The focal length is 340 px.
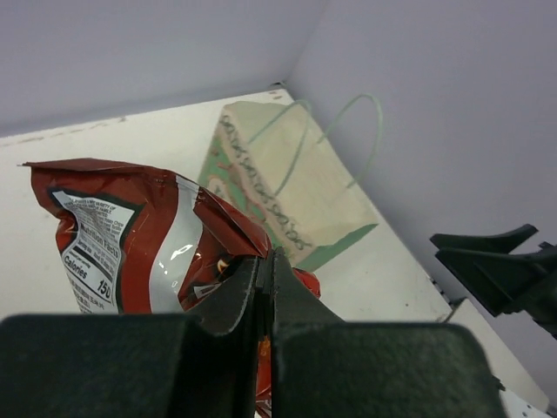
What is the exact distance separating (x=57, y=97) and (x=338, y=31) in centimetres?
60.6

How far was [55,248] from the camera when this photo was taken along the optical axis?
1.626 ft

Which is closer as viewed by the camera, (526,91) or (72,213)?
(72,213)

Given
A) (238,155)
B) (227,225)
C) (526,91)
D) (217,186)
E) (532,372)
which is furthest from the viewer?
(532,372)

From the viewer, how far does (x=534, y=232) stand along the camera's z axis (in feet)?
1.36

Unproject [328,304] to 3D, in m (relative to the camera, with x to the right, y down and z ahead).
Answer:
(0.085, 0.177, 0.650)

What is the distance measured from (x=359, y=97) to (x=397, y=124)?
0.12 metres

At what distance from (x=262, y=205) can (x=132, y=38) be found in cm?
40.2

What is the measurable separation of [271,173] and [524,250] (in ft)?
1.93

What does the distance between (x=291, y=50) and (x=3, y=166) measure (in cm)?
66.6

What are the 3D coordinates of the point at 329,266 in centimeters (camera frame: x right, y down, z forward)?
(9.3, 11.1, 69.7)

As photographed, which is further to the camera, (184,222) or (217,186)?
(217,186)

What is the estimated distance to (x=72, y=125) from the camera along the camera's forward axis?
0.61m

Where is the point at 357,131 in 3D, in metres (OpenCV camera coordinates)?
(0.185, -0.202, 0.857)

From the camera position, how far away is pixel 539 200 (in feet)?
2.09

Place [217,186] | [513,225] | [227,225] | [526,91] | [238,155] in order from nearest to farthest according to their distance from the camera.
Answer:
[227,225] < [238,155] < [217,186] < [526,91] < [513,225]

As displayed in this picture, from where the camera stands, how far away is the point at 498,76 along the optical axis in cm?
61.1

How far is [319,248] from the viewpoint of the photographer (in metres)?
0.37

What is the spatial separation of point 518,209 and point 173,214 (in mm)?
727

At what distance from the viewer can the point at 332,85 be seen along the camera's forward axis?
858 mm

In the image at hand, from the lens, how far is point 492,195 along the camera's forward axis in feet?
2.26

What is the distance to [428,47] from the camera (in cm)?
67.4

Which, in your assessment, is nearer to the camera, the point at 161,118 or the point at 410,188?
the point at 161,118
